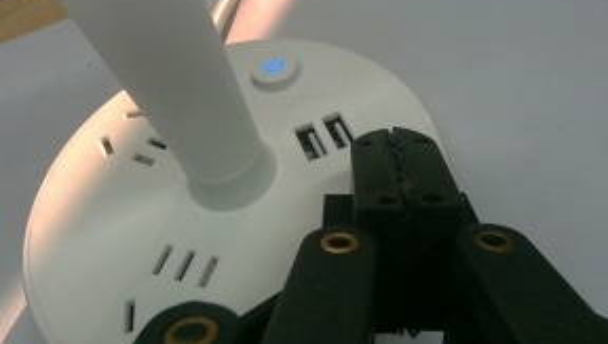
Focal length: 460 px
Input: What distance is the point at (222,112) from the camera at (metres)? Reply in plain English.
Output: Looks like 0.100 metres.
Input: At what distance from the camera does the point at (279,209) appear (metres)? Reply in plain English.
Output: 0.119 metres, roughly.
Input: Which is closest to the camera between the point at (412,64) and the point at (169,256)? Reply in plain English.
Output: The point at (169,256) is nearer.
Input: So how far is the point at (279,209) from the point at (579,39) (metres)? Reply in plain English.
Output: The distance is about 0.144 metres.
